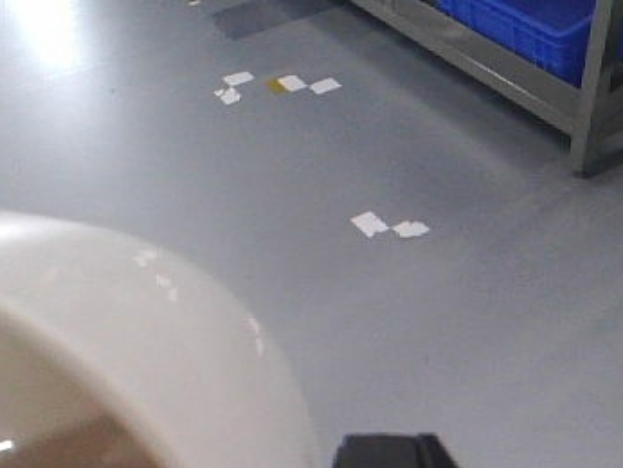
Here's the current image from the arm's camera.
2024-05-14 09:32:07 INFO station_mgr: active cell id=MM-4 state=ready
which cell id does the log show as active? MM-4
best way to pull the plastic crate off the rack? Grip its rim and slide it out level.
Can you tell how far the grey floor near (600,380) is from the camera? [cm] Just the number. 135
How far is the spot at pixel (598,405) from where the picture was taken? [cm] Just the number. 131
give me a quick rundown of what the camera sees Smooth indoor floor with small pale patches stuck or lying on it in a couple of clusters. A metal rack holding plastic crates stands at the top right. A large glossy curved white object fills the lower left, and something dark pokes in at the bottom edge.
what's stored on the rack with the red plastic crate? The crate on the rack is blue, not red, and its contents aren't visible.
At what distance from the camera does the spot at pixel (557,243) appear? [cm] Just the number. 159
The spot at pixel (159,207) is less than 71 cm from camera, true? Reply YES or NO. NO.
